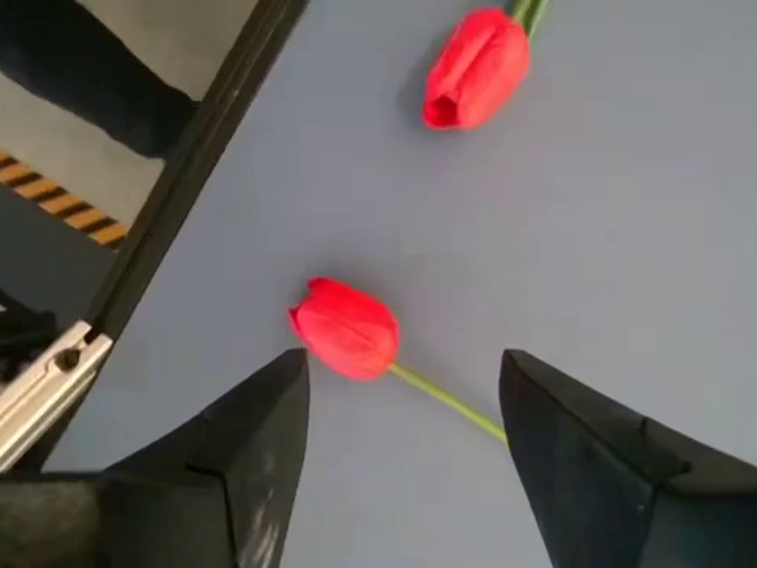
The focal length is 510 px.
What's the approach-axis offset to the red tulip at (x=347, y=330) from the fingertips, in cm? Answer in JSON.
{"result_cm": 8.9}
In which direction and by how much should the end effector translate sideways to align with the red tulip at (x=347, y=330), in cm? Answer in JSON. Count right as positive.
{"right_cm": -1.5}
